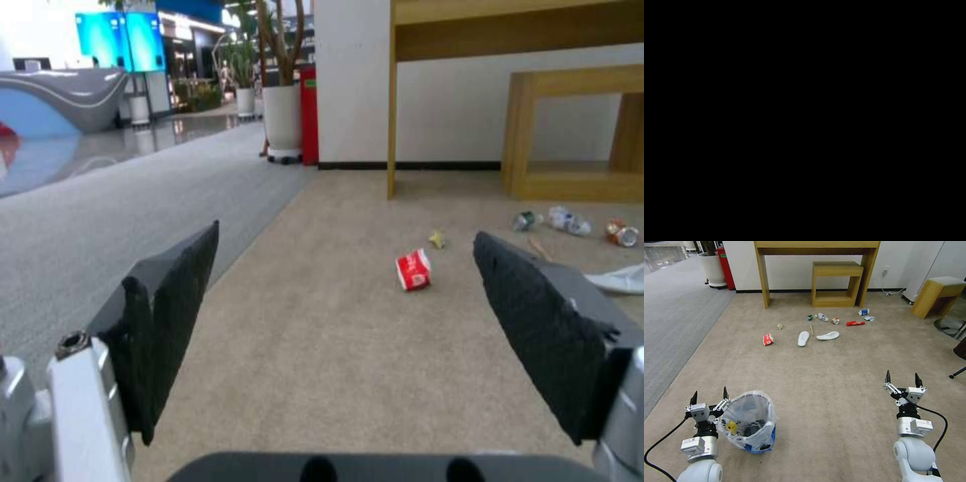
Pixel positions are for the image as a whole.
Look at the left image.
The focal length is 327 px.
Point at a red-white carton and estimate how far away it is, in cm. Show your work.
Location: (414, 270)
Endpoints: (398, 274), (430, 265)
Span in pixels = √((430 - 398)² + (274 - 265)²) = 33 px
True span ≈ 10.3 cm
Distance = focal length · true span / span in pixels = 327 · 10.3 / 33 = 102.1 cm
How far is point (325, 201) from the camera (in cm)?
181.9
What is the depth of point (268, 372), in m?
0.768
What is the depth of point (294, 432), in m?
0.632
